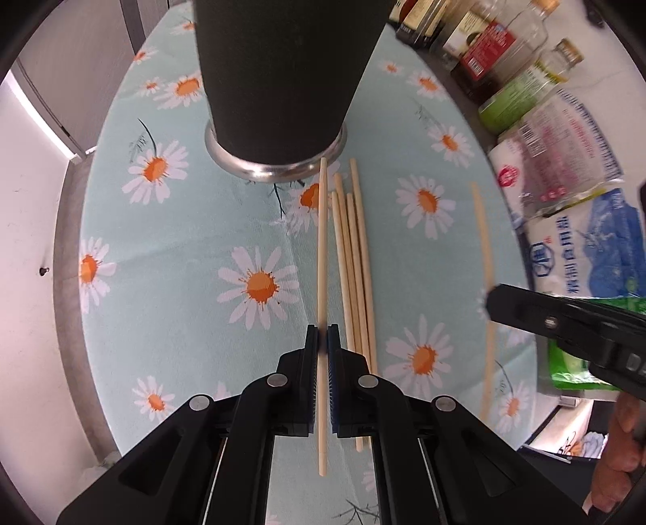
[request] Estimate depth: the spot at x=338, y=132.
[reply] 17.6 centimeters
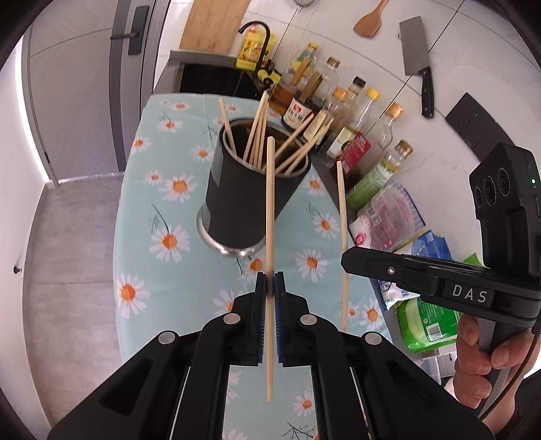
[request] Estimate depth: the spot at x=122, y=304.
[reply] 20.8 centimeters
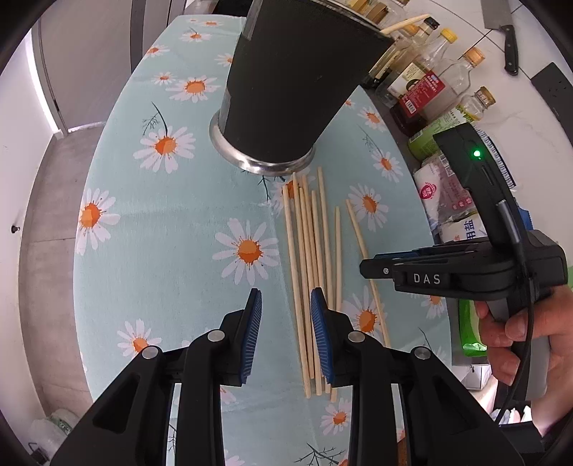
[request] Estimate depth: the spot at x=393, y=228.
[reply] 25.5 centimeters
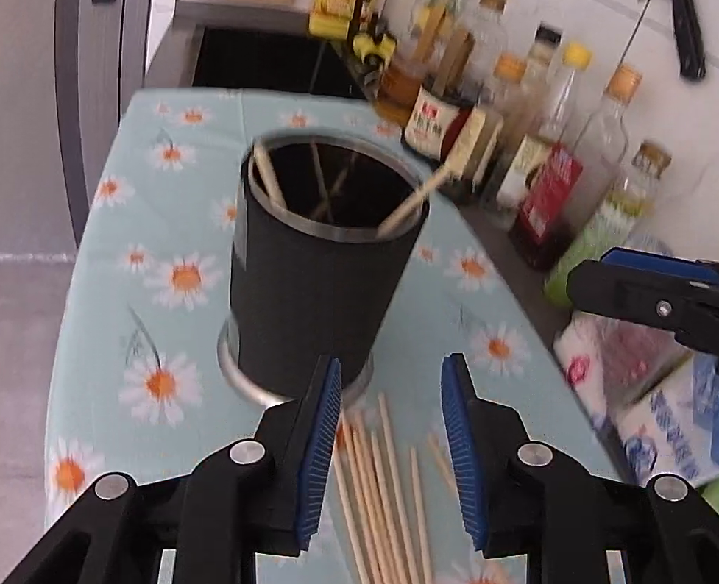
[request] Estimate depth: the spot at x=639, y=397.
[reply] 34.2 centimeters
